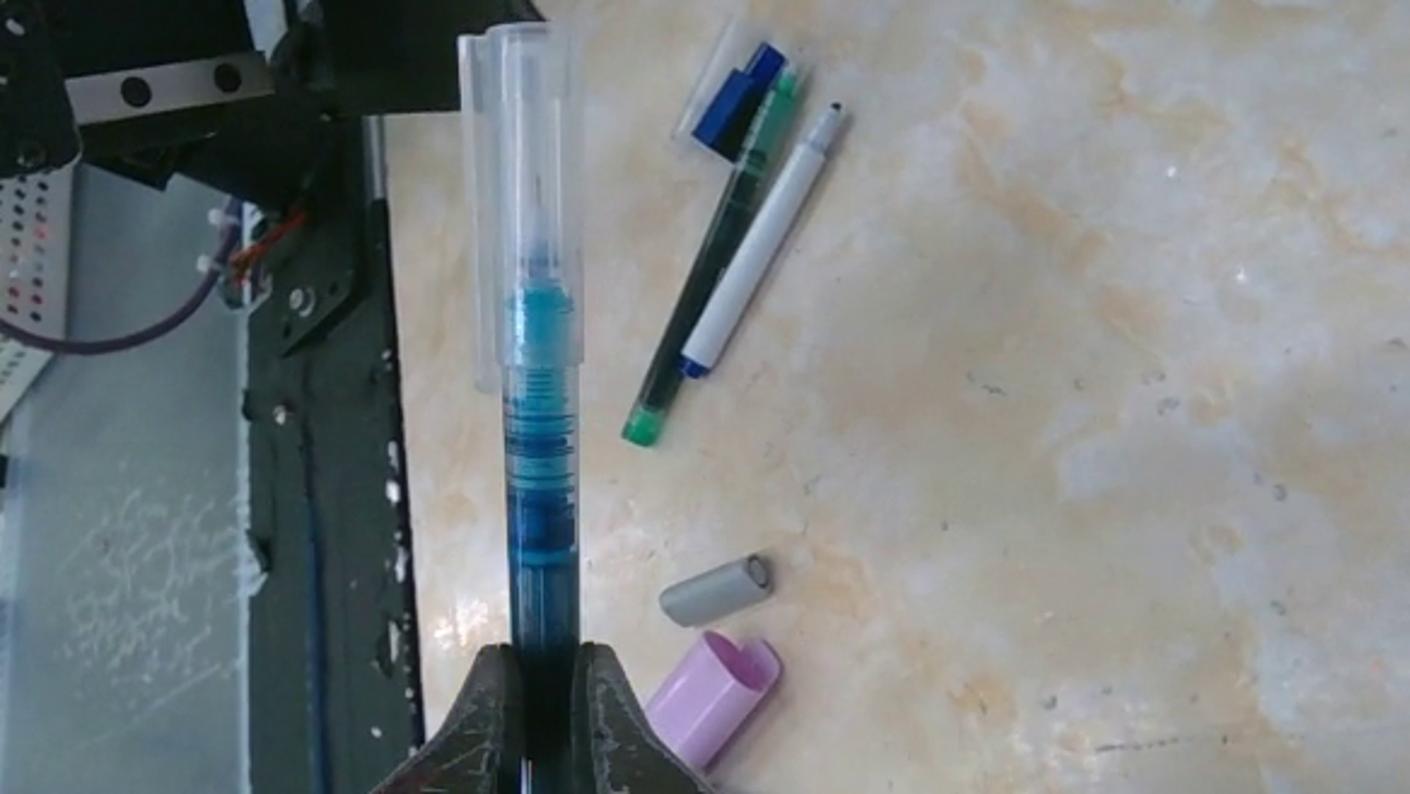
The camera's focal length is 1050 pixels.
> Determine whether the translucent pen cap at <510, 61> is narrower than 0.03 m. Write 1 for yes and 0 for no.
1
